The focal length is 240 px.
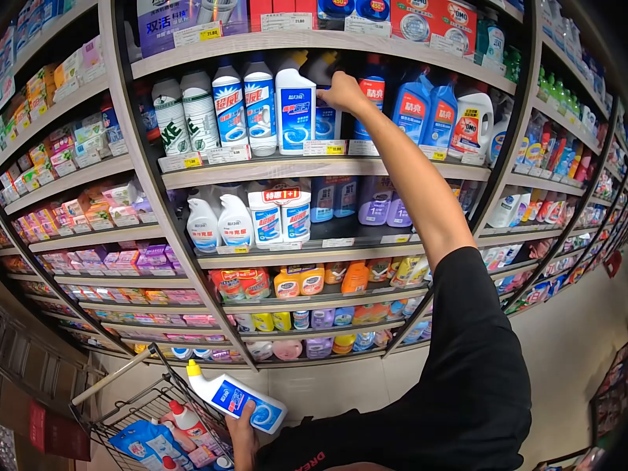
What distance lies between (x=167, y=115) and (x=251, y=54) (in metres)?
0.228

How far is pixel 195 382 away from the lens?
37.9 centimetres

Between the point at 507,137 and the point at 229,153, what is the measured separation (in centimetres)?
70.2

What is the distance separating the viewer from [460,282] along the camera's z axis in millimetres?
239

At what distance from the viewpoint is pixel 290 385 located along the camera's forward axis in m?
1.379

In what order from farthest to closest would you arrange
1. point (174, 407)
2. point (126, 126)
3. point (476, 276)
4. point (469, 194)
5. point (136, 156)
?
1. point (469, 194)
2. point (174, 407)
3. point (136, 156)
4. point (126, 126)
5. point (476, 276)

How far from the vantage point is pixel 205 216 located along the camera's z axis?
61.2 cm

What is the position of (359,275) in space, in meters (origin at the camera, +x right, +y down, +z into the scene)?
(0.168, 0.146, 0.876)

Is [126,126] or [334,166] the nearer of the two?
[126,126]

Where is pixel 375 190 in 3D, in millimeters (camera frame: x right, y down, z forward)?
(188, -135, 714)

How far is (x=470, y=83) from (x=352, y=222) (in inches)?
22.93

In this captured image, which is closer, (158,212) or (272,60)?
(272,60)

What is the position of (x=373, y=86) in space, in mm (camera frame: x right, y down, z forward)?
(130, -314, 431)

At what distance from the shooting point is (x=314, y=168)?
50.4 cm

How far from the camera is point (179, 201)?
1.975 ft

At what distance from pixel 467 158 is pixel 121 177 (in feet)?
3.058

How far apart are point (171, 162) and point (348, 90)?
0.410 meters

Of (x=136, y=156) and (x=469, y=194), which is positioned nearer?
(x=136, y=156)

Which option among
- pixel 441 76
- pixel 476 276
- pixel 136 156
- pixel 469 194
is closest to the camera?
pixel 476 276

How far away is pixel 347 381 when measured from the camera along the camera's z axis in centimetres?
140.1

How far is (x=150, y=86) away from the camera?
364 mm

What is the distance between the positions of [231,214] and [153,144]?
280 millimetres

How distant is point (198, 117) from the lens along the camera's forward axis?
17.08 inches
